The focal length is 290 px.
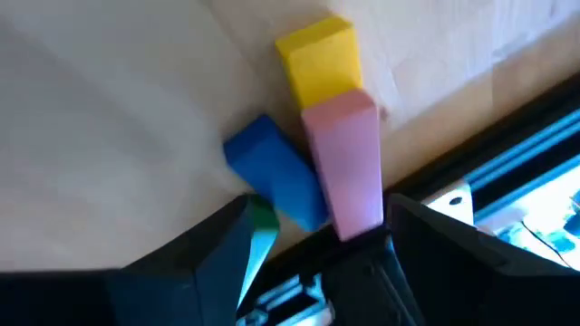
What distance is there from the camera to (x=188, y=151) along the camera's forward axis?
12.3 cm

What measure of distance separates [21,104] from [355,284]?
16.5 centimetres

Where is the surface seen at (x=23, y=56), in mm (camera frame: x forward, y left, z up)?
(85, 78, 30)

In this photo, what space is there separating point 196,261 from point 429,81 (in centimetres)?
12.8

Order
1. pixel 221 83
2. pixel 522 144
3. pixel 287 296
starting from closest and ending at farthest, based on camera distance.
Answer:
pixel 221 83
pixel 522 144
pixel 287 296

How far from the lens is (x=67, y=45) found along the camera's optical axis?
8.7cm

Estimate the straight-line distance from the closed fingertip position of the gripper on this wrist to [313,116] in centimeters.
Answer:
3.5

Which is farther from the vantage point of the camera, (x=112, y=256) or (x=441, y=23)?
(x=112, y=256)

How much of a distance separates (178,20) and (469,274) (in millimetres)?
104

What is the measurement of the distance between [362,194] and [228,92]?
0.071 metres

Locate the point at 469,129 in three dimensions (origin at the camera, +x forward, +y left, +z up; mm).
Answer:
(169, -104, 18)

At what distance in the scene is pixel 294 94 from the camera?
11.3 cm

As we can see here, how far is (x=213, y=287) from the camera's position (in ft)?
0.217

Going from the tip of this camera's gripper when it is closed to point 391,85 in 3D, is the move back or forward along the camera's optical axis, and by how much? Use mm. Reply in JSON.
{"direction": "forward", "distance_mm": 22}

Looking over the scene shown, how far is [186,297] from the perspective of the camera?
2.07 inches

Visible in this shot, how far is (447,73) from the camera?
0.137 m

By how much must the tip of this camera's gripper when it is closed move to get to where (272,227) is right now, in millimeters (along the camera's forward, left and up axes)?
(32, 19, -14)

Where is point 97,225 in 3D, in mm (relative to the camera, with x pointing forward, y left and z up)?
(133, 88, -29)

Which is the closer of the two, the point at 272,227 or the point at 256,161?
the point at 256,161

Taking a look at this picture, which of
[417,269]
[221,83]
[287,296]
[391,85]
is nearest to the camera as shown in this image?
[417,269]

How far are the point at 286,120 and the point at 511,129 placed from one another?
0.139 m

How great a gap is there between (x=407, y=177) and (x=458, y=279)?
118 millimetres

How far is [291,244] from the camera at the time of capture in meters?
0.188

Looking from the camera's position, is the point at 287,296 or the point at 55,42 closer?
the point at 55,42

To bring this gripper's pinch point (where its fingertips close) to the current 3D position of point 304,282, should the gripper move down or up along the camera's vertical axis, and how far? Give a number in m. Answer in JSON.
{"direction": "down", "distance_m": 0.059}

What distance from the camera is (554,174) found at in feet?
0.642

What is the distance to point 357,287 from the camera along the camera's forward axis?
6.31 inches
